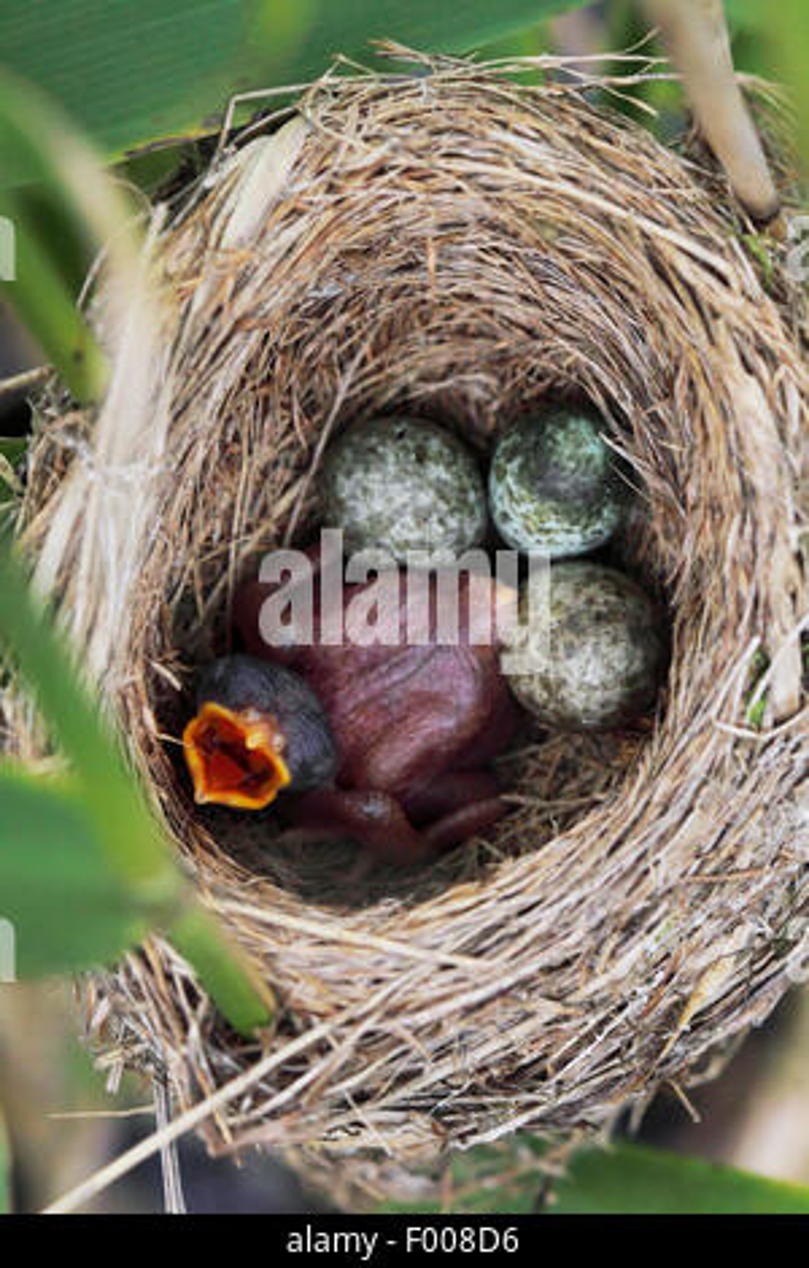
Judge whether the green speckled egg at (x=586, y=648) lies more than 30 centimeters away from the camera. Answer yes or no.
No.
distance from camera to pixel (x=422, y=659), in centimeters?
18.4 centimeters.
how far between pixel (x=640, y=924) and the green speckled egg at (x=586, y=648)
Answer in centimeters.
2.6 centimeters.
